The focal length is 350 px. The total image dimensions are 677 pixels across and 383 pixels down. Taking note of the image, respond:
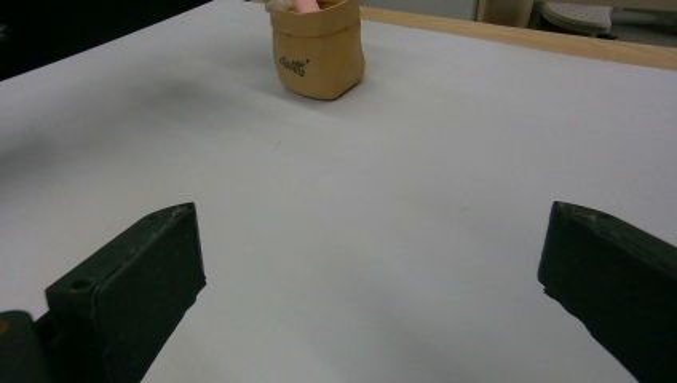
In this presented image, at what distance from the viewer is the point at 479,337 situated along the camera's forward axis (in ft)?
0.490

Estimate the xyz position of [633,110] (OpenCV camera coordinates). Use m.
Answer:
(0.210, -0.057, 0.245)

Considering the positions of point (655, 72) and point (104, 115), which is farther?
point (104, 115)

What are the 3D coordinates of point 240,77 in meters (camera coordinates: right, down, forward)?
(-0.105, -0.123, 0.373)

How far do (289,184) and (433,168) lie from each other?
3.83 inches

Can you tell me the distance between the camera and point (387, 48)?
1.235 feet

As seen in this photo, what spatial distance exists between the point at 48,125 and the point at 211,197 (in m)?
0.246

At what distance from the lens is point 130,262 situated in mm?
62

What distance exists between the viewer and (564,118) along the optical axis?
25.0cm

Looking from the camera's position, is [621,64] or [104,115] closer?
[621,64]

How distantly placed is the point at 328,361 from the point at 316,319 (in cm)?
2.0

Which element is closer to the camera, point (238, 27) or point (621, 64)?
point (621, 64)

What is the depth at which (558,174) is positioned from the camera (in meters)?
0.211

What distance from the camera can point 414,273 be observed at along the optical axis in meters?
0.176

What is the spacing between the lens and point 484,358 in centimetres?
14.3

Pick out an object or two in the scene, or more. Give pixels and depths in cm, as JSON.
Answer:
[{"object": "cup", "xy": [316, 48], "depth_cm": 27.9}]

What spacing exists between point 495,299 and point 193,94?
33.4 cm

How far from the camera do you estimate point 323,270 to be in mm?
185
